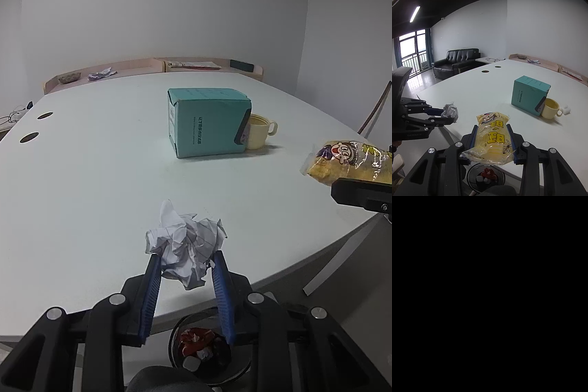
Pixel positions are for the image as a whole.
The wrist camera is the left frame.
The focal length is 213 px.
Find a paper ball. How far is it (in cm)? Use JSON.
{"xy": [185, 243], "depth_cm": 11.0}
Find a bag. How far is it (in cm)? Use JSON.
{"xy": [356, 164], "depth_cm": 10.5}
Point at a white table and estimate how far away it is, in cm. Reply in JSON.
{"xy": [84, 182], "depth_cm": 28.6}
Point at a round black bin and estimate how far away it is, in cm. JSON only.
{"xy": [204, 352], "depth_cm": 66.5}
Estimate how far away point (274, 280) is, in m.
0.197
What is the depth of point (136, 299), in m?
0.079
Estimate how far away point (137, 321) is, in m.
0.070
